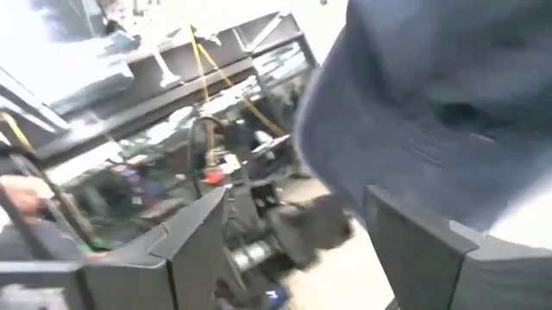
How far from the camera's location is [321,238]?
0.257 m

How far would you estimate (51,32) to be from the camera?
200.1cm

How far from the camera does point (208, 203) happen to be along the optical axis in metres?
0.087

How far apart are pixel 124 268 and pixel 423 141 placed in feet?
0.696

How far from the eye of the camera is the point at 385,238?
0.091m

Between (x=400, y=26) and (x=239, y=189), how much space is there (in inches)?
9.89

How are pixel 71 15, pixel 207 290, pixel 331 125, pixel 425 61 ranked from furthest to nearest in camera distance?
pixel 71 15 > pixel 331 125 > pixel 425 61 > pixel 207 290

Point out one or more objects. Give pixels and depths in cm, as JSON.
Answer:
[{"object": "hat", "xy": [431, 103], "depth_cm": 19.3}]

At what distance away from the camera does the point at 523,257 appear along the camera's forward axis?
0.171ft

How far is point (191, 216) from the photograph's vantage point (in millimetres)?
78

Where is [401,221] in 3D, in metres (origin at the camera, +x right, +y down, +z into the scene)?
(0.037, 0.020, 0.081)

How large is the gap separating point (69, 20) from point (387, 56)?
8.234ft

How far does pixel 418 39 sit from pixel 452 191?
10.8cm

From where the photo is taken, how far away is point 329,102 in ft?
0.730

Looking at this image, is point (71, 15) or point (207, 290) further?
point (71, 15)

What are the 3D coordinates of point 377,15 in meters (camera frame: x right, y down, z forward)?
(0.067, -0.091, 0.183)

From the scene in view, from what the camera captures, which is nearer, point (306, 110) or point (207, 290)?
point (207, 290)

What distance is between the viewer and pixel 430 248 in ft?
0.227
